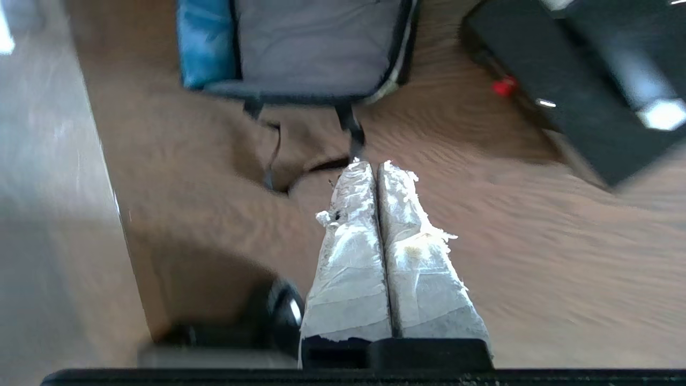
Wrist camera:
[INFO] Distance (the spot at pixel (x=81, y=170), the spot at pixel (x=189, y=46)) (meters): 0.514
[INFO] Distance (the spot at pixel (x=513, y=63), the spot at pixel (x=146, y=138)) (meters): 0.689
[INFO] Distance (the spot at pixel (x=555, y=27), the spot at pixel (x=644, y=113)) (meters): 0.131
[INFO] the spot at pixel (x=81, y=170) distance from lens (meters): 0.781
[INFO] greater camera distance (the spot at pixel (x=555, y=27), the spot at pixel (x=622, y=274)): spot at pixel (x=622, y=274)
[INFO] the spot at pixel (x=513, y=63)/the spot at pixel (x=189, y=46) farther from lens: spot at pixel (x=189, y=46)
